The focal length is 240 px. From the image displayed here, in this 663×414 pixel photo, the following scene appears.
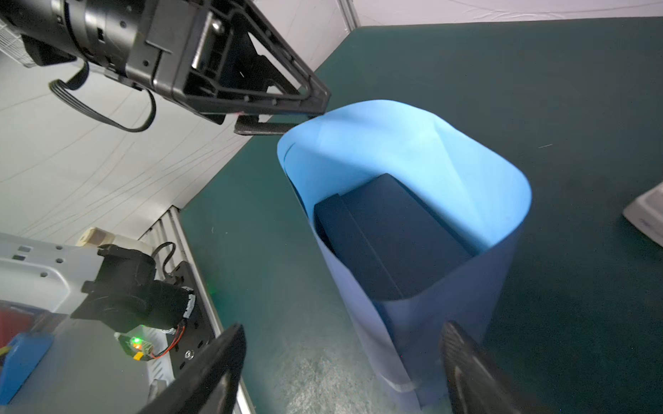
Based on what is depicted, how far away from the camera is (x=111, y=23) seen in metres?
0.149

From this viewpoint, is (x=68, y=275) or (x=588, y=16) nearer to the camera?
(x=68, y=275)

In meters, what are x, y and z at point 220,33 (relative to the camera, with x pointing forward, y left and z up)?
(0.137, 0.063, 0.094)

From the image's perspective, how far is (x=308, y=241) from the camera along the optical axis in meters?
0.388

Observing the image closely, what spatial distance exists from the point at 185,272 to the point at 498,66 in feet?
2.173

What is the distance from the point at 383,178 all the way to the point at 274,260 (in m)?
0.257

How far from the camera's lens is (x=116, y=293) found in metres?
0.310

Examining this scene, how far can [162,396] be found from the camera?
65 mm

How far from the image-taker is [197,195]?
2.049ft

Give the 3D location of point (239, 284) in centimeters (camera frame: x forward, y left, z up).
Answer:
(41.1, 15.2, -12.0)

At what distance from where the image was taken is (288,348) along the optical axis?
31.7 cm

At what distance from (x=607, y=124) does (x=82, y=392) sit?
0.874 m

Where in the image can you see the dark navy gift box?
(388, 237)

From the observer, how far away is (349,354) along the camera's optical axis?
280 millimetres

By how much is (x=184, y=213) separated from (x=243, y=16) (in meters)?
0.572

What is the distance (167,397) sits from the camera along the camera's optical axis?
0.065 m

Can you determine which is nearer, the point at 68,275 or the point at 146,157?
the point at 68,275
